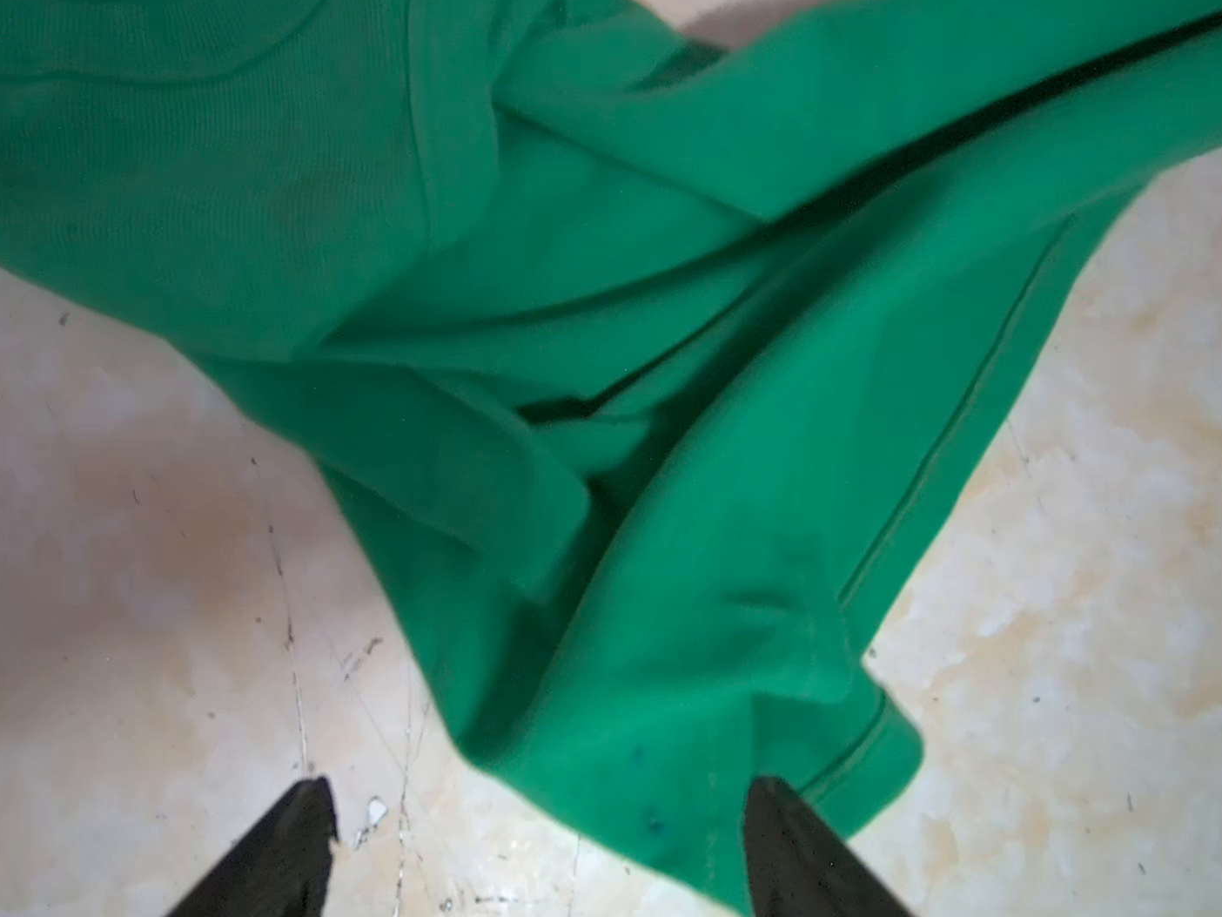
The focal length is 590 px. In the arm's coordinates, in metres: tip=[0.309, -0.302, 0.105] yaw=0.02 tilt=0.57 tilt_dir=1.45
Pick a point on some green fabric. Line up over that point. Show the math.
Green fabric: at (638, 298)
Going straight down, the gripper lands at: (498, 684)
Error right in the image ~ 0.041 m
Error up in the image ~ 0.111 m
Image right, in the arm's axes = (cos(yaw), sin(yaw)) = (cos(0.02), sin(0.02)) = (1.000, 0.020)
Image up, in the arm's axes = (-sin(yaw), cos(yaw)) = (-0.020, 1.000)
Move = error right * image right + error up * image up = 0.041 * (1.000, 0.020) + 0.111 * (-0.020, 1.000) = (0.039, 0.112) m
Target = tip + move = (0.309, -0.302) + (0.039, 0.112) = (0.348, -0.190) m
Distance to move = sqrt(0.039**2 + 0.112**2) = 0.119 m
Lined up already (within 0.02 m)? 0.119 >= 0.02, so no
